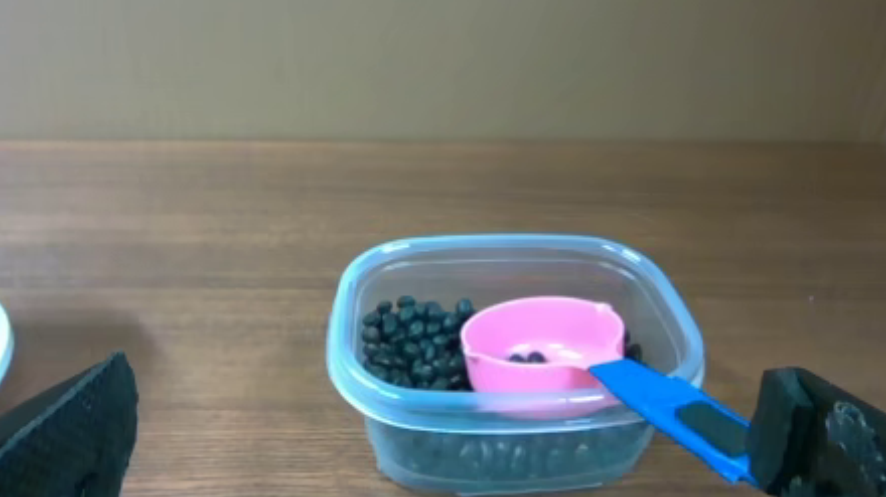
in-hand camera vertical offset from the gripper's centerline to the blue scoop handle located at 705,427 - down: 3.8 inches
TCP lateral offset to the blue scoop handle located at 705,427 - right: 3.2 inches
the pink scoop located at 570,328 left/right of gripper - right
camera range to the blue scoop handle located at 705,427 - 8.3 inches
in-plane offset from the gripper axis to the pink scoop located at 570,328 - right: 2.2 inches, down: 5.5 inches
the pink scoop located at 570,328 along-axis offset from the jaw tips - 7.4 inches
